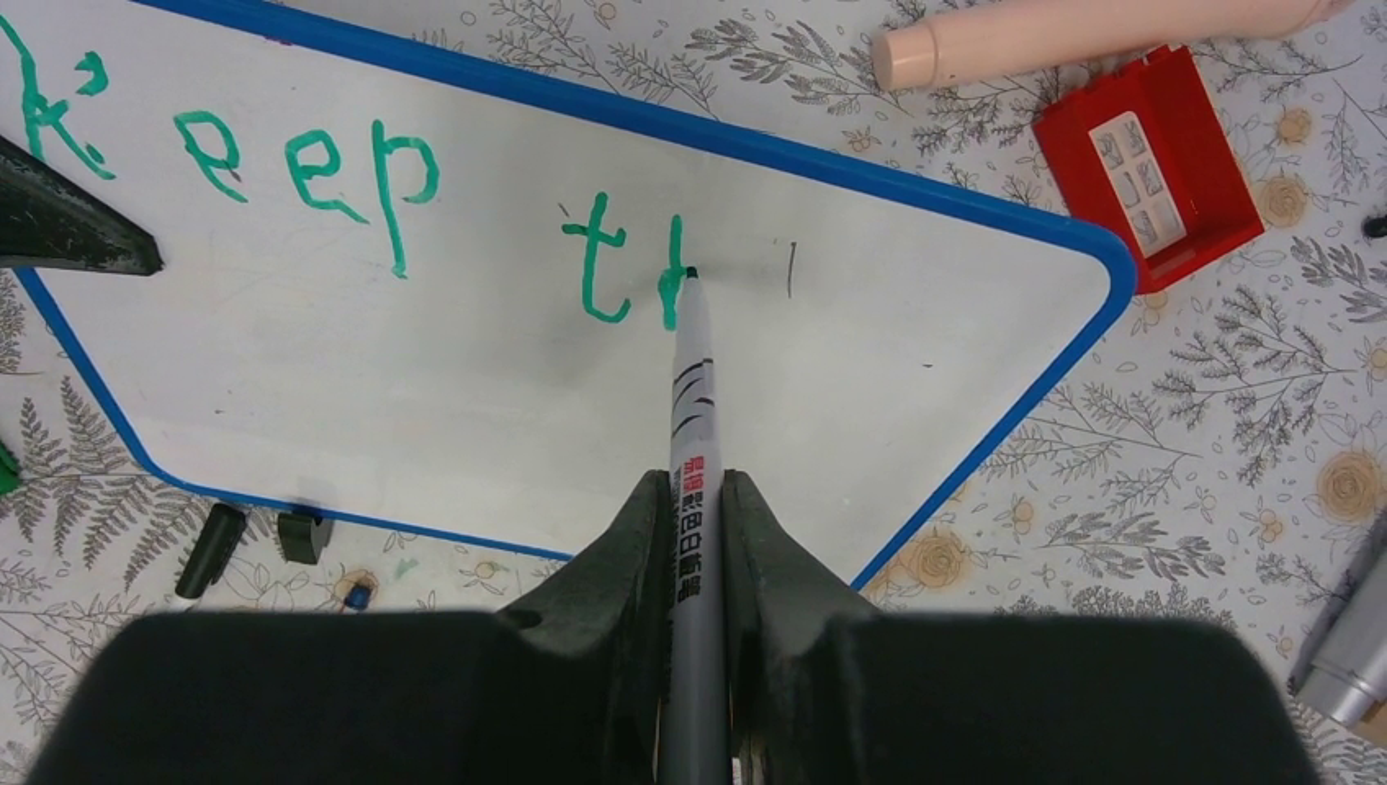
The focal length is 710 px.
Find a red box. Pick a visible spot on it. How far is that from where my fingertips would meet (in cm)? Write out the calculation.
Where the fingertips would meet: pixel (696, 488), depth ≈ 14.9 cm
Red box: pixel (1158, 90), depth ≈ 34.2 cm
Forward = object depth - fingertip depth = 34.2 - 14.9 = 19.3 cm
Right of the fingertips ≈ 22.5 cm
Down from the fingertips ≈ -17.0 cm
Distance = sqrt(forward^2 + right^2 + down^2) = sqrt(19.3^2 + 22.5^2 + (-17.0)^2) = 34.2 cm
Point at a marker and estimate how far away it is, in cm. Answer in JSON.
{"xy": [700, 609], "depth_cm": 10.2}
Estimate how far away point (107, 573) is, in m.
0.307
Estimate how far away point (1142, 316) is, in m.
0.364
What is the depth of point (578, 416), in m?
0.237
